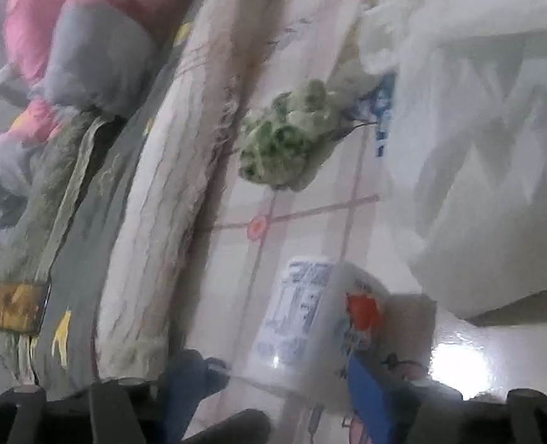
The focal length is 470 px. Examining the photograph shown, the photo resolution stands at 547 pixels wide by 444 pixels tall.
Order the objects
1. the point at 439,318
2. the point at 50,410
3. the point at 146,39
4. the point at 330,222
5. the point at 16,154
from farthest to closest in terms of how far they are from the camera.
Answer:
the point at 16,154 → the point at 146,39 → the point at 330,222 → the point at 439,318 → the point at 50,410

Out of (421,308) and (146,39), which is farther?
(146,39)

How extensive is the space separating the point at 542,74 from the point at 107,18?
722 millimetres

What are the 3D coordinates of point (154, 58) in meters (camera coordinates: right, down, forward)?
(-0.195, -0.273, 0.728)

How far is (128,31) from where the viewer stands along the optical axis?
699mm

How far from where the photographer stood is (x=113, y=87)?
709 mm

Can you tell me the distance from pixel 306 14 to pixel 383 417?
0.382 meters

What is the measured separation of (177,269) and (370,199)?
0.537ft

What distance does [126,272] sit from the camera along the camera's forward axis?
13.21 inches

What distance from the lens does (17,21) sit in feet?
3.352

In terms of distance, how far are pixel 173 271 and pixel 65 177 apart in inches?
18.68

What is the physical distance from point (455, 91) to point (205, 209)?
0.270 m

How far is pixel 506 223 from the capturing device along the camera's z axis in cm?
13.0

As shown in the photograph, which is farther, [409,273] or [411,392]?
[409,273]

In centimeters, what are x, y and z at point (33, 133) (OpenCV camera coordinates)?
(-59.7, -22.9, 105.1)

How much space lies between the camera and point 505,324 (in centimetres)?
16.5

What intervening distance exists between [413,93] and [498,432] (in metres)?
0.113

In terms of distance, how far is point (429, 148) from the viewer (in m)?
0.142

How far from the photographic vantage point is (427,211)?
0.493 feet

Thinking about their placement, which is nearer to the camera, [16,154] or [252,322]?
[252,322]

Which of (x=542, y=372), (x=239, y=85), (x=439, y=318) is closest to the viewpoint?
(x=542, y=372)

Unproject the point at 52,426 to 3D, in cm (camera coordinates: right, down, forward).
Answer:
(-4.1, 3.7, 7.4)

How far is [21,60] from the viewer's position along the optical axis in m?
1.080
